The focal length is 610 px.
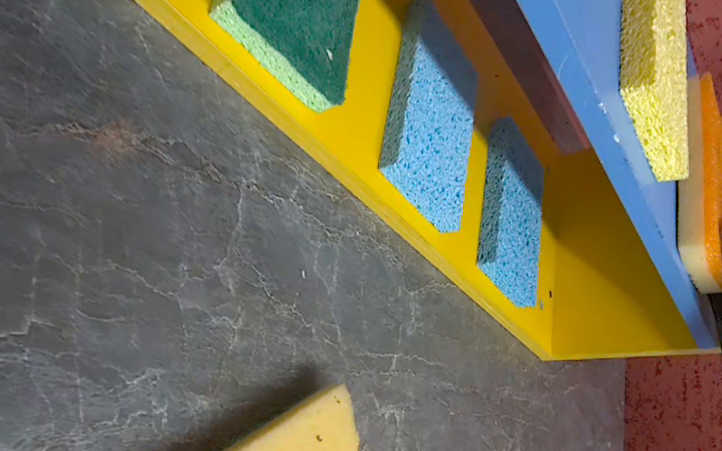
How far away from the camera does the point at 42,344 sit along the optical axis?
20.3 centimetres

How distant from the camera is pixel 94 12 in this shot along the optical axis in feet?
0.803

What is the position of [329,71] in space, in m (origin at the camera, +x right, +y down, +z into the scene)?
(-0.014, -0.065, 0.301)

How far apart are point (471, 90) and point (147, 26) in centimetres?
24.1

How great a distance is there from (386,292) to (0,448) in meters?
0.224

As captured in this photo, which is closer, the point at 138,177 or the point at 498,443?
the point at 138,177

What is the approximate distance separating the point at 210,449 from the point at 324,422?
0.053 m

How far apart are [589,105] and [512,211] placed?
213 mm

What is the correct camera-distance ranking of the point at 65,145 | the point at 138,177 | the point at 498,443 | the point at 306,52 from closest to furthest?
the point at 65,145
the point at 138,177
the point at 306,52
the point at 498,443

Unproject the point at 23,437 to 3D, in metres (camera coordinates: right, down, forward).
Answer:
(-0.109, 0.065, 0.192)

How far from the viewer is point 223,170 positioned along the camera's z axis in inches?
11.04

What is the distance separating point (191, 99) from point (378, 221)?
0.450 feet

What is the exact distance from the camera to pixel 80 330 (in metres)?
0.214

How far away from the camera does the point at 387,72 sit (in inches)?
15.00

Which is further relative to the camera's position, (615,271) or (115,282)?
(615,271)

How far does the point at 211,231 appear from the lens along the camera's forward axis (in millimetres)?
269

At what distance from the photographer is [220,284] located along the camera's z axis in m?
0.268

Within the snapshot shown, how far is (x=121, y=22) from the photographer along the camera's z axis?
253mm

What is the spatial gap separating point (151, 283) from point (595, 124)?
0.196 metres

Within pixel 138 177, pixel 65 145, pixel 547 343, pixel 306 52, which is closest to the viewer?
pixel 65 145

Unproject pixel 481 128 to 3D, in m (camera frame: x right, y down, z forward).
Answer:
(0.093, -0.066, 0.482)

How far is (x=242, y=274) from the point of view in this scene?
279 mm

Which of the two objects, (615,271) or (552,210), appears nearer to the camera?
(615,271)
